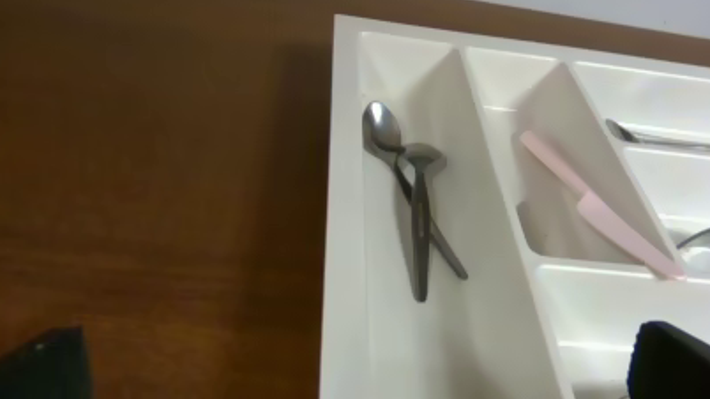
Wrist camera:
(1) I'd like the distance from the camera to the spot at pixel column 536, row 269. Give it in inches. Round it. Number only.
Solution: 11
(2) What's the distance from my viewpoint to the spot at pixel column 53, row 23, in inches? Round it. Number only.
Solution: 18
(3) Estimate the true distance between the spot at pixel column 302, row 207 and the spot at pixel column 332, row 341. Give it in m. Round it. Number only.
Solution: 0.13
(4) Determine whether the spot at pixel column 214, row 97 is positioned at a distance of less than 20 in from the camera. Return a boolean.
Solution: true
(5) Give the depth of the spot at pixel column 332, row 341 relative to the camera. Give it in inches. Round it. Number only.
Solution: 9
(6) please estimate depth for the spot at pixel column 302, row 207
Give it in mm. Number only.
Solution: 342
